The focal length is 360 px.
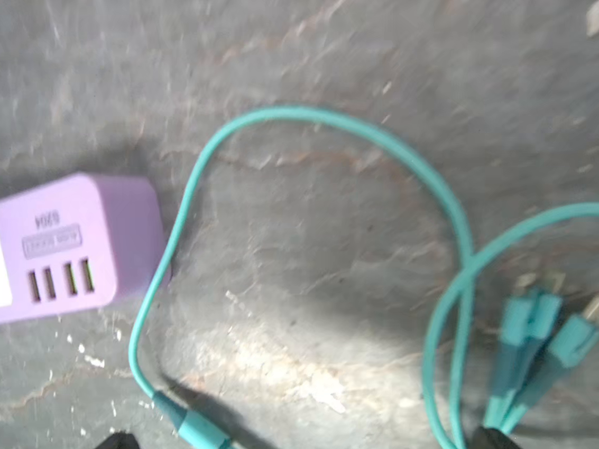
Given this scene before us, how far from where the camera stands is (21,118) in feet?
0.621

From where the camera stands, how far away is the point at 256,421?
0.154m

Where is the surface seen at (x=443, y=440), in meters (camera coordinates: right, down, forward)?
(0.053, 0.074, 0.125)

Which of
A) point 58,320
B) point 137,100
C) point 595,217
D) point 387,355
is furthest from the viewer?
point 58,320

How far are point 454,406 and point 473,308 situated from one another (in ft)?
0.115

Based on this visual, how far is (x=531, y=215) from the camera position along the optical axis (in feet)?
0.377

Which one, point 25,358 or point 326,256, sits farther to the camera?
point 25,358

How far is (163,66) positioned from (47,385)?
17.5cm

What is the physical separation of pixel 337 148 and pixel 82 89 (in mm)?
129

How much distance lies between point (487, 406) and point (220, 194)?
0.420ft

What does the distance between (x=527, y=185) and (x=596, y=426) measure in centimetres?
7.8

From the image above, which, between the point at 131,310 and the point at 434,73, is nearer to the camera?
the point at 434,73

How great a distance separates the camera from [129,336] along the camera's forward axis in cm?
17.5

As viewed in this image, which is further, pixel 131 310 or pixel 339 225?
pixel 131 310

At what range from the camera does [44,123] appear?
0.603 feet

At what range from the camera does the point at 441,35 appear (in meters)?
0.121

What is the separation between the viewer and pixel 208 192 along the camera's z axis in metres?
0.155

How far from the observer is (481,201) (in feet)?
0.393

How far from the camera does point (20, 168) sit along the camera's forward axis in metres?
0.192

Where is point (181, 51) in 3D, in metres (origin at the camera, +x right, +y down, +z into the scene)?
(-0.050, -0.068, 0.155)

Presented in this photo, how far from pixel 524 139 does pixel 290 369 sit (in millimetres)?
117

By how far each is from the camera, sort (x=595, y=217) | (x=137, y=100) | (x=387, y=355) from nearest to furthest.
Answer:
(x=595, y=217) < (x=387, y=355) < (x=137, y=100)

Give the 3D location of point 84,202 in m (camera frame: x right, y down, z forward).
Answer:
(-0.083, -0.008, 0.138)
